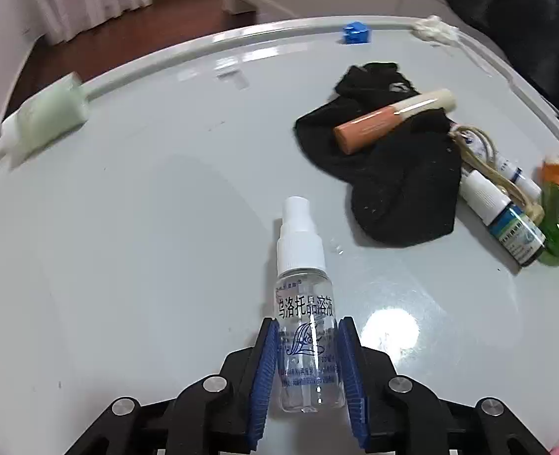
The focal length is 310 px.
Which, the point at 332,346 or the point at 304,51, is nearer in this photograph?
the point at 332,346

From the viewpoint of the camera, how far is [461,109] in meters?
0.203

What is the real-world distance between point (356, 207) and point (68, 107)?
19.9 cm

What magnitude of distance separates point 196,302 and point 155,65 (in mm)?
196

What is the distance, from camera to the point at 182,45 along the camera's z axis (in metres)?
0.220

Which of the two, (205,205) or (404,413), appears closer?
(404,413)

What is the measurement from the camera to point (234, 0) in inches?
38.22

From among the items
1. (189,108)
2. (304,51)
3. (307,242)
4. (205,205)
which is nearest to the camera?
(307,242)

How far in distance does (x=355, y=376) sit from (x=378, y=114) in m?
0.135

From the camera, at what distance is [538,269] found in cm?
13.5

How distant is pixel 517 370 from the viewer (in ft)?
0.349

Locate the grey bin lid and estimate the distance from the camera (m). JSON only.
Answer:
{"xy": [109, 255], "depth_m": 0.136}

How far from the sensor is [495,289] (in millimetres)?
130

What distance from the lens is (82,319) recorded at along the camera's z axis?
0.120m

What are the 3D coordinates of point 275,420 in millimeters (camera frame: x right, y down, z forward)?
(-3, 75, 102)

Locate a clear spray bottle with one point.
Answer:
[305,300]

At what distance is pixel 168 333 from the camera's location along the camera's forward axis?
0.119 meters

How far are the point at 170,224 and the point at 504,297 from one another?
17.8cm

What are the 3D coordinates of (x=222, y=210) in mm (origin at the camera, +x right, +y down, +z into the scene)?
(-28, -9, 149)
